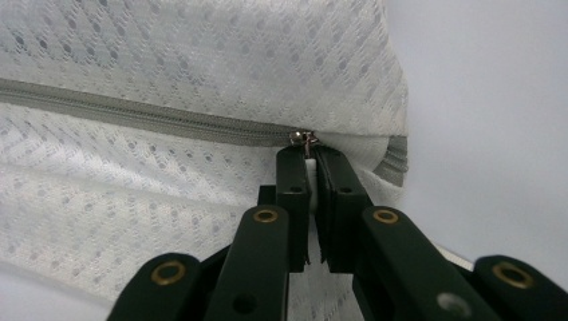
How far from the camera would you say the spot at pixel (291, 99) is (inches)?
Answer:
Close to 4.0 inches.
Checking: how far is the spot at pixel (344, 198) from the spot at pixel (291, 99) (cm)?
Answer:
My estimate is 4.3 centimetres.
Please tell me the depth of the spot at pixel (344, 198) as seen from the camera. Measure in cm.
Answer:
Somewhere near 7.6 centimetres.
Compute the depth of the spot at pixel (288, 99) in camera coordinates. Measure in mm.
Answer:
The camera is 103 millimetres from the spot at pixel (288, 99).
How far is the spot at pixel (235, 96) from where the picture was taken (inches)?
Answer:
I'd say 4.2 inches.
